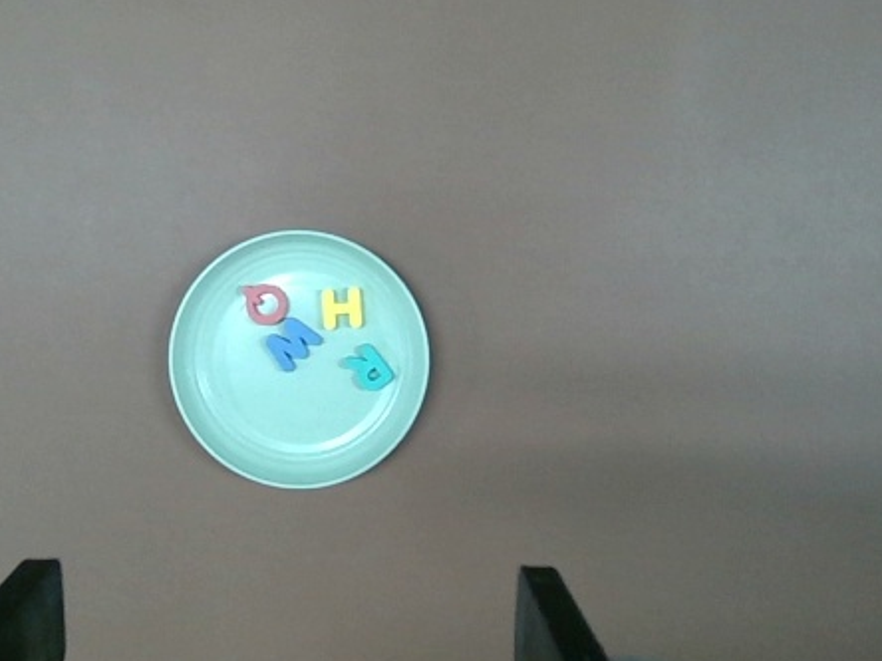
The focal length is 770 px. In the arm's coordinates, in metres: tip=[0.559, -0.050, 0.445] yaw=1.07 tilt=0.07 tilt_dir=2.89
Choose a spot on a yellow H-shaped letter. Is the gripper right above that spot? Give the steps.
Yellow H-shaped letter: at (330, 306)
Going straight down, the gripper lands at: (337, 378)
Offset right in the image ≈ -0.004 m
Offset up in the image ≈ 0.057 m
Image right, in the arm's axes = (cos(yaw), sin(yaw)) = (cos(1.07), sin(1.07)) = (0.480, 0.877)
Image up, in the arm's axes = (-sin(yaw), cos(yaw)) = (-0.877, 0.480)
Move = offset right × image right + offset up × image up = -0.004 × (0.480, 0.877) + 0.057 × (-0.877, 0.480) = (-0.052, 0.024) m
Goal = tip + move = (0.559, -0.050) + (-0.052, 0.024) = (0.507, -0.026) m
Length of the move = √((-0.052)² + 0.024²) = 0.057 m
Lined up (within 0.02 m)? 0.057 ≥ 0.02, so no
